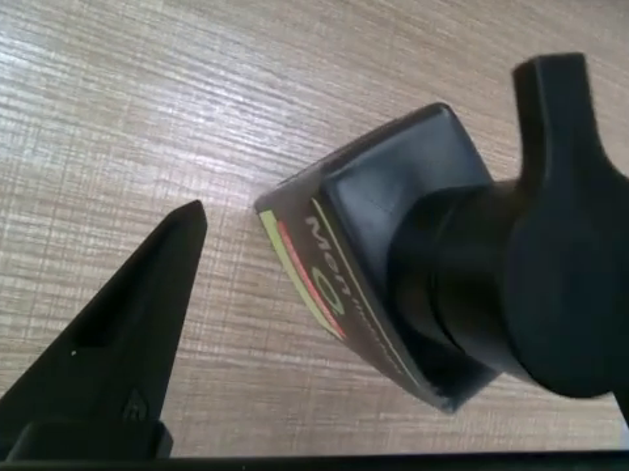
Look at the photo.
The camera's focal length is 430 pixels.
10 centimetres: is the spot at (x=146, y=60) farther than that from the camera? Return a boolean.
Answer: true
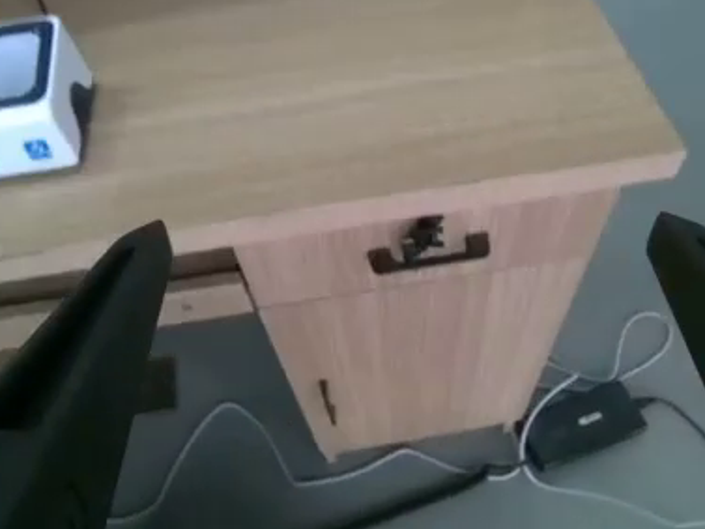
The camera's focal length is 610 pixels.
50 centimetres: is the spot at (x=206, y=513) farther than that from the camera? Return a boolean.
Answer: true
